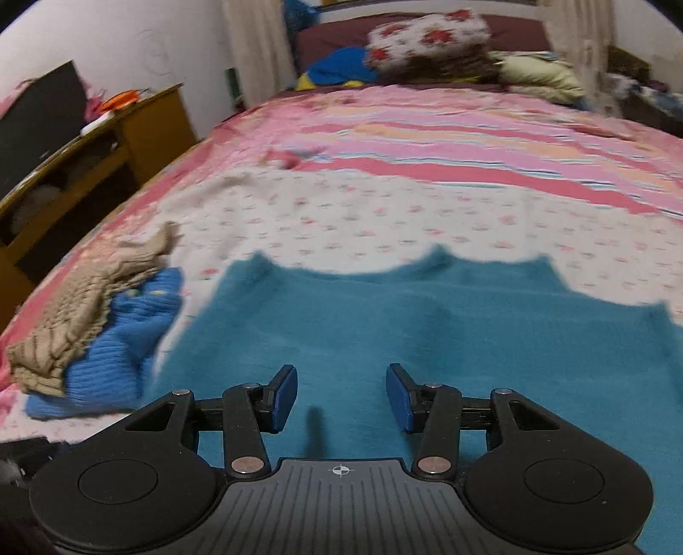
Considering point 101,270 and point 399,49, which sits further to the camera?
point 399,49

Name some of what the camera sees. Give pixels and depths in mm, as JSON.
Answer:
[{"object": "fuzzy teal garment", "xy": [427, 324], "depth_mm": 221}, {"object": "wooden desk", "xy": [141, 127], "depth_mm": 984}, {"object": "folded blue knit", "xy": [115, 354], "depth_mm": 233}, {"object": "folded beige striped knit", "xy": [68, 324], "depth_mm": 232}]

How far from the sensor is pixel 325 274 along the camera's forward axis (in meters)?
0.29

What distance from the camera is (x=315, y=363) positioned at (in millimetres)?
210

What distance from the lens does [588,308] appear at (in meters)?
0.21

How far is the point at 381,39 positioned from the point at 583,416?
159.9 cm

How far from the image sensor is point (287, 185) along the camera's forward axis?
1.429ft

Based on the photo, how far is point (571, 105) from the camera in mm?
915

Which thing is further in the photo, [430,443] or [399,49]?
[399,49]

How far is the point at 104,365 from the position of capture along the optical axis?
0.23m

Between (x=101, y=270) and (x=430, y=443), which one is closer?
(x=430, y=443)

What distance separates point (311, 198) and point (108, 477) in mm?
414

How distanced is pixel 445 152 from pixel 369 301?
0.36 meters

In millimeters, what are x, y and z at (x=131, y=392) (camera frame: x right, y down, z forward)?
(-186, 86, 227)

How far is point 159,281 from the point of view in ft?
1.11

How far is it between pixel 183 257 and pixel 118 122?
1043mm

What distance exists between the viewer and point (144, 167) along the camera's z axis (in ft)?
3.48

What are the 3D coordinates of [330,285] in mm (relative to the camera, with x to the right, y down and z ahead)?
(-10, -8, 275)
